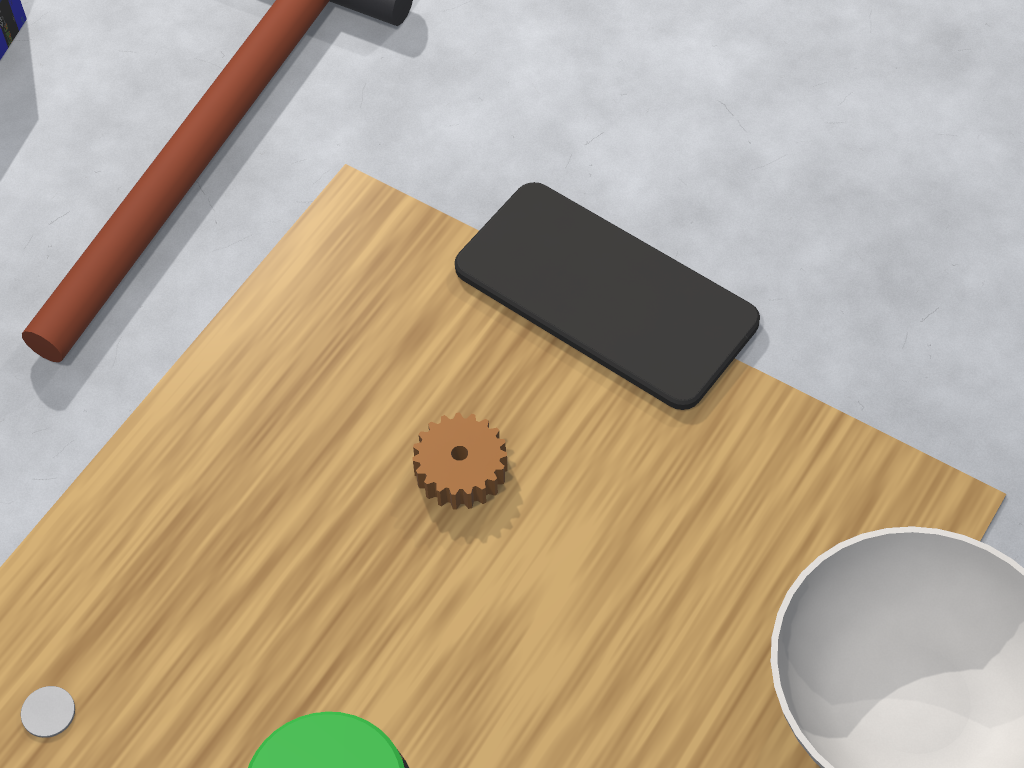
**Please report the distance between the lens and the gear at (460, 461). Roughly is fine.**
37 inches

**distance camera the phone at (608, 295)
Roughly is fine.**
39 inches

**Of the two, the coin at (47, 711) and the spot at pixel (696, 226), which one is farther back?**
the spot at pixel (696, 226)

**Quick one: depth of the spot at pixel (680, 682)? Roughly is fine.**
35 inches

